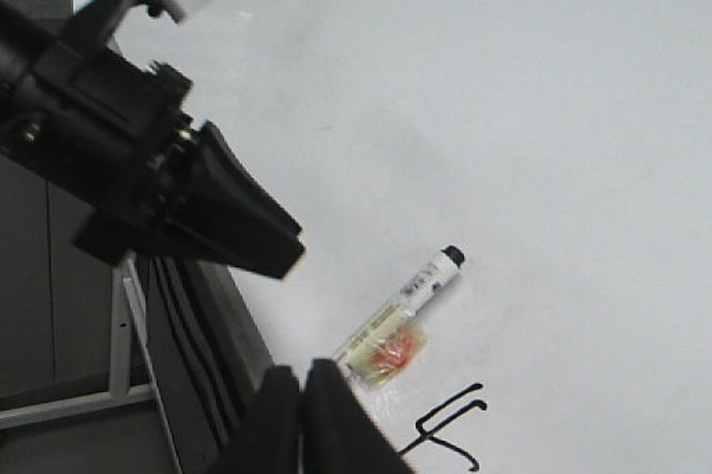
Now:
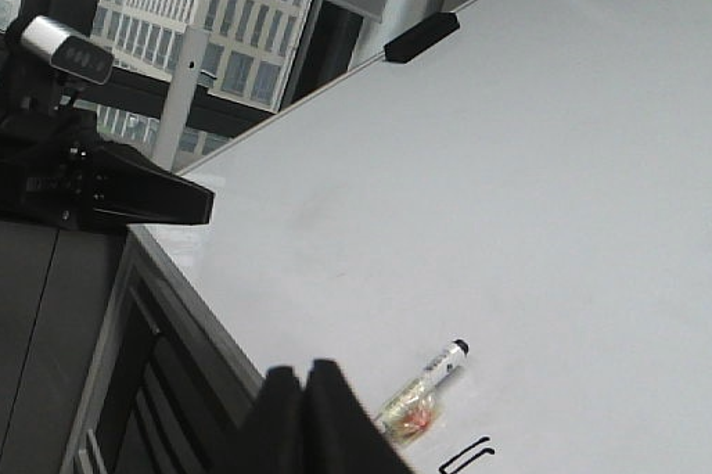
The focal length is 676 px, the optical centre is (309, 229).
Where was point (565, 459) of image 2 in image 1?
[578, 429]
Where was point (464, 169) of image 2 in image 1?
out of view
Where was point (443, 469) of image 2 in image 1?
[421, 424]
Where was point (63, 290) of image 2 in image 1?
hidden
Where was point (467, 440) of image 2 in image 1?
[454, 385]
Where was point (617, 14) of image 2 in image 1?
out of view
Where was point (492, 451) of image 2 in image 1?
[483, 404]
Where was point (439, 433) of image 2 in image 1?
[421, 371]
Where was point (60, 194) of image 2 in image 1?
moved
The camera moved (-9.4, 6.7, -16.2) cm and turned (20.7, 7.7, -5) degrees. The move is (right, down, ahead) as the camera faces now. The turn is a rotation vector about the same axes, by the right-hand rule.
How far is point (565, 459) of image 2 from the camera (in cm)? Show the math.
In image 1: (578, 429)
Lens distortion: small
Without the rotation = (578, 429) rotated by (-20.7, -7.7, 5) degrees = (487, 748)
Disparity in y = 748 - 459 = 289 px
Pixels from centre = 748 - 229 = 519 px
Depth = (focal length × move down - pixels from centre × move ahead) / disparity = (676 × 6.7 - 519 × (-16.2)) / 289 = (4529.2 - (-8407.8)) / 289 = 12937 / 289 = 44.8 cm
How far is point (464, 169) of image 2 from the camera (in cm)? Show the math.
In image 1: out of view, so can't triangulate
Estimated depth ≈ 75.0 cm
